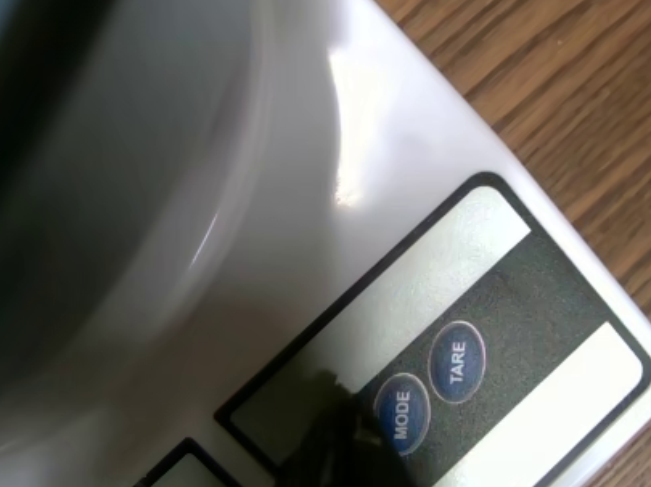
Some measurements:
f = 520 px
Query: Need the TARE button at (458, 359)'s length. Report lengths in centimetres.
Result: Around 1.6 centimetres.
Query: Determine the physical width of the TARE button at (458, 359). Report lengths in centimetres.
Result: Around 1.1 centimetres.
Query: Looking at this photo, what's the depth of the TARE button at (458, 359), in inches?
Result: Around 3.9 inches.
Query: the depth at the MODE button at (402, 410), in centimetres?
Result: Around 9.9 centimetres.
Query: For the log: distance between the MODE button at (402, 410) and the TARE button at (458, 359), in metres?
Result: Around 0.014 metres.
